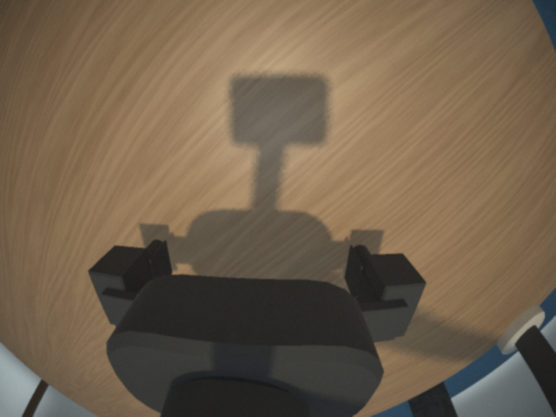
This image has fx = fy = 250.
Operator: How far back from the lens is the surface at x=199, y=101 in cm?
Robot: 11.4 centimetres
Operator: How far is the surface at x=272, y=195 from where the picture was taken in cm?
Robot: 13.5 centimetres
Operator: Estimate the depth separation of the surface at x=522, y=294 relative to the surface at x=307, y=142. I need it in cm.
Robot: 6.1 centimetres
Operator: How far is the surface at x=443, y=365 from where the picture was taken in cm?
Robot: 23.2 centimetres
